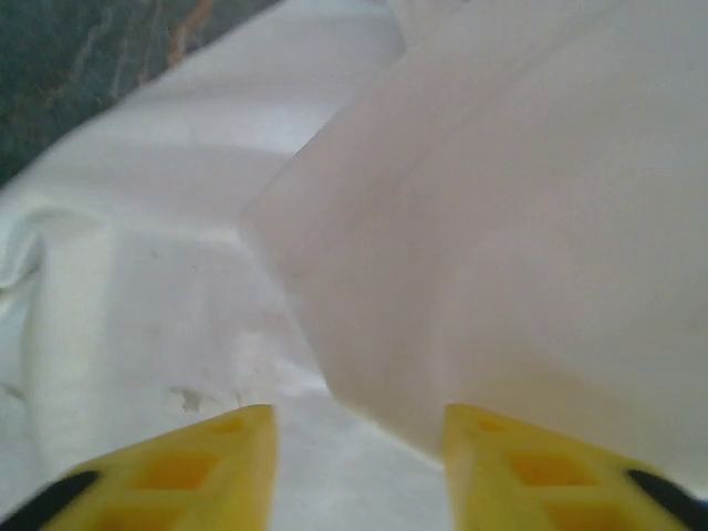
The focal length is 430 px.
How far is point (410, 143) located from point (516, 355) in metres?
0.068

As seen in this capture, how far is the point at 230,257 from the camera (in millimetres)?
158

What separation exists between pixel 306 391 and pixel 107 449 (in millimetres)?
114

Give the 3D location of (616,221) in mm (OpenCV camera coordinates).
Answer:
(68, -11, 113)

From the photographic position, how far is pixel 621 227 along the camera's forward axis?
0.113m

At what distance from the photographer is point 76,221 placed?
0.598ft

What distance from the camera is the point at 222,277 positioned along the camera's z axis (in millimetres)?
160

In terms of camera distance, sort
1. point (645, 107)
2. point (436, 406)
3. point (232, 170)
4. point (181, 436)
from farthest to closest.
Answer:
point (232, 170)
point (436, 406)
point (645, 107)
point (181, 436)

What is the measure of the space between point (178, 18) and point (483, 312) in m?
0.143

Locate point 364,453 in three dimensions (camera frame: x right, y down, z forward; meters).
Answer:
(0.002, 0.067, 0.150)

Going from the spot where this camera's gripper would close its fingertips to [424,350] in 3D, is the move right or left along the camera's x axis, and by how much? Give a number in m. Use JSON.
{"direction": "right", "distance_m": 0.019}

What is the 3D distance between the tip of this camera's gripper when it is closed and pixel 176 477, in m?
0.038

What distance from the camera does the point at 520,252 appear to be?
0.391ft

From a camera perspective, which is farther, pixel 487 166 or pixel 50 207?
pixel 50 207

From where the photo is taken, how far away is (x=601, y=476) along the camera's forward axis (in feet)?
0.205

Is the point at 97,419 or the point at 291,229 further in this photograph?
the point at 97,419

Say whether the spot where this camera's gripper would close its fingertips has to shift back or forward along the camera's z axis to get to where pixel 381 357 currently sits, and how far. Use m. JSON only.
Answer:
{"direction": "forward", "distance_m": 0.041}

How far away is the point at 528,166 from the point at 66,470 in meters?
0.248

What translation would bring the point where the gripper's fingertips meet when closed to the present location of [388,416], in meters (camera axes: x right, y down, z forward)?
(0.009, 0.014, 0.043)

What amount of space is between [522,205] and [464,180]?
0.68 inches

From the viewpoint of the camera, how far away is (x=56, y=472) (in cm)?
21.3

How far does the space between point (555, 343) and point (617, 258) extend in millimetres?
28

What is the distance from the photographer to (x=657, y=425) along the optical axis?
117 millimetres

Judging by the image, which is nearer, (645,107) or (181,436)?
(181,436)

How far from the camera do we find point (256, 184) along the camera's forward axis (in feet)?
0.489

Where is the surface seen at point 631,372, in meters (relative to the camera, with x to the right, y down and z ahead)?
(0.074, 0.030, 0.116)

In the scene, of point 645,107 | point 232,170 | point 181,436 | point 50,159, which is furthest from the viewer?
point 50,159
